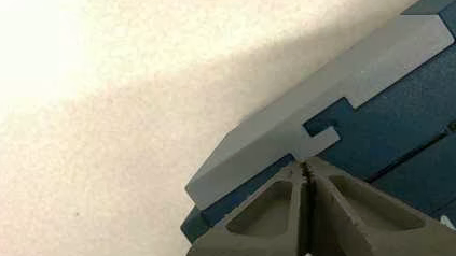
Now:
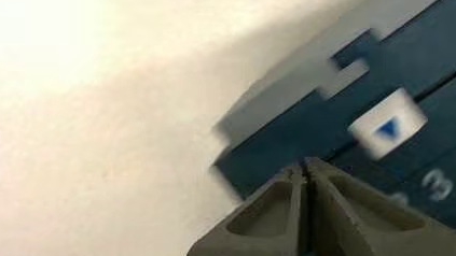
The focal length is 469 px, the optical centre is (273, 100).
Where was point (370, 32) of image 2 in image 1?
[343, 100]
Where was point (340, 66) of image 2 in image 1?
[313, 131]
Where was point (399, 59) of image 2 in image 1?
[371, 128]
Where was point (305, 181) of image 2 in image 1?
on the gripper
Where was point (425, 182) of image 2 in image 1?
hidden
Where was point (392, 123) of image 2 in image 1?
hidden
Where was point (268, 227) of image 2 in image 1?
on the gripper
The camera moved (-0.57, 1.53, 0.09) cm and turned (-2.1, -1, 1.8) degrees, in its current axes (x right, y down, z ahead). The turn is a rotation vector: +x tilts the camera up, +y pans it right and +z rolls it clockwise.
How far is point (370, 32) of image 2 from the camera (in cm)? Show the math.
Same point in image 1: (343, 100)
Lens distortion: small
Without the rotation = (343, 100) rotated by (2.1, 1, -1.8) degrees = (351, 80)
Parallax in y = 80 - 32 = 48 px
Pixels from centre = 80 - 100 = -20 px
Depth = (focal length * move down - pixels from centre * move ahead) / parallax = (469 * 1.53 - (-20) * 0.09) / 48 = (717.57 - (-1.8)) / 48 = 719.37 / 48 = 15.0 cm
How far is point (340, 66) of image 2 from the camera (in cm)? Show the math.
Same point in image 1: (313, 131)
Lens distortion: small
Without the rotation = (313, 131) rotated by (2.1, 1, -1.8) degrees = (322, 112)
Parallax in y = 112 - 66 = 46 px
Pixels from centre = 112 - 100 = 12 px
Depth = (focal length * move down - pixels from centre * move ahead) / parallax = (469 * 1.53 - 12 * 0.09) / 46 = (717.57 - 1.08) / 46 = 716.49 / 46 = 15.6 cm
